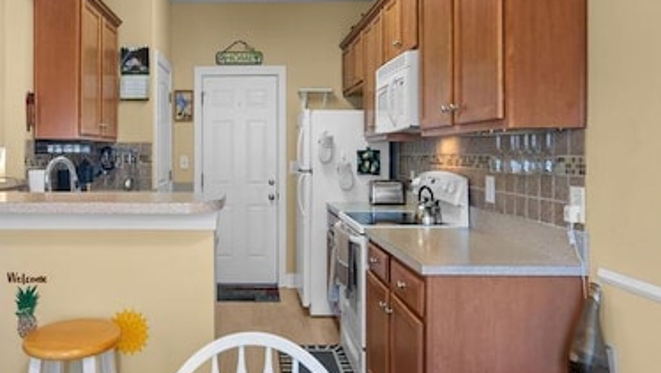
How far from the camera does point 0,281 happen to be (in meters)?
2.18

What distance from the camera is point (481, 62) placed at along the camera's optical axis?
7.97 feet

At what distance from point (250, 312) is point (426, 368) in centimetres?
313

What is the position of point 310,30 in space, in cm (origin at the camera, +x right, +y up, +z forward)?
(-19, 150, 604)

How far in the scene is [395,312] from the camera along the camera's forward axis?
259 cm

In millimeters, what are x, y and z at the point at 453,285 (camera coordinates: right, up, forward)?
(424, -342, 2123)

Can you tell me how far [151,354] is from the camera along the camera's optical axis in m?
2.18

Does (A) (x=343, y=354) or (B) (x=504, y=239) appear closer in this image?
(B) (x=504, y=239)

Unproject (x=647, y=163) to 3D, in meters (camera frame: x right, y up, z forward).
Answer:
(0.94, 0.07, 1.83)

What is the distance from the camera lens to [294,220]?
604cm

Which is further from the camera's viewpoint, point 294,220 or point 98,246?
point 294,220

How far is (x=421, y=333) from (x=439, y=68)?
4.49 feet

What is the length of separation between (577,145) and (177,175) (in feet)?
14.5

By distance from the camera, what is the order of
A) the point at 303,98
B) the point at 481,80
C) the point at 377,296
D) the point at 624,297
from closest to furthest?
the point at 624,297 < the point at 481,80 < the point at 377,296 < the point at 303,98

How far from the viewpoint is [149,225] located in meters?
2.17

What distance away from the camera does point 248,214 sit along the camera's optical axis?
6042 mm

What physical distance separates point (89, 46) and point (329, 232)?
211 cm

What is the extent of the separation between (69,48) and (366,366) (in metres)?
2.62

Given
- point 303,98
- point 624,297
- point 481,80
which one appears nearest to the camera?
point 624,297

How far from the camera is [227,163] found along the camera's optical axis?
6038 millimetres

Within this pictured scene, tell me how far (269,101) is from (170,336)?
13.5 feet

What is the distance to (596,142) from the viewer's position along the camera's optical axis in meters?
2.13

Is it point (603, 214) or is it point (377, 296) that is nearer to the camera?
point (603, 214)
